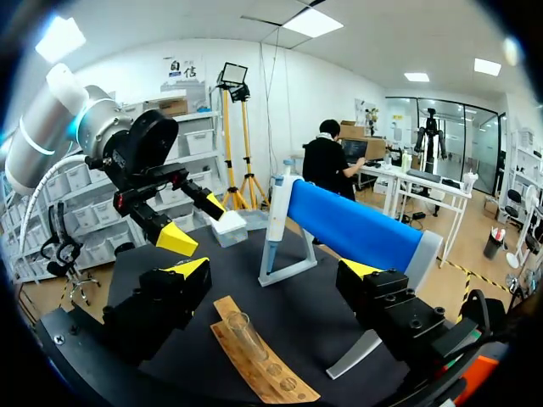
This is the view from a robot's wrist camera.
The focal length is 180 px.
The distance between the camera and the surface at 172,149 comes out to 5 ft.
The direct distance between the surface at 428,183 and the surface at 153,203 works out to 8 ft.
The surface at 381,181 lies at roughly 10 ft from the camera.
In this photo, of the surface at 428,183 and the surface at 166,210, the more distant one is the surface at 166,210.
Of the surface at 153,203 and the surface at 191,325, the one farther from the camera is the surface at 153,203.
distance from the surface at 381,181 to the surface at 166,210 is roughly 11 ft
As the crow flies, the surface at 191,325 to the surface at 172,149 is 5 ft.
